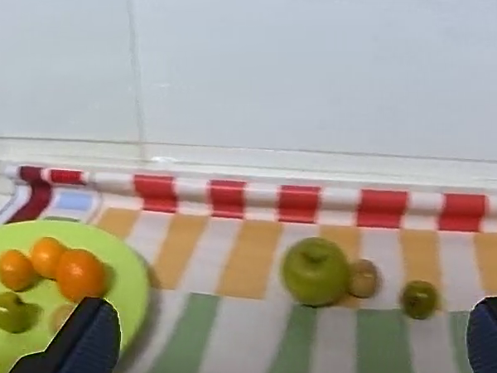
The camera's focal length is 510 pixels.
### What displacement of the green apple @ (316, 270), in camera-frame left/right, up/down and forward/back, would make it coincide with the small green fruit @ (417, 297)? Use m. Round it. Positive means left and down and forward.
(-0.07, 0.02, 0.00)

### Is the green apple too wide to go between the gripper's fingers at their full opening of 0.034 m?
yes

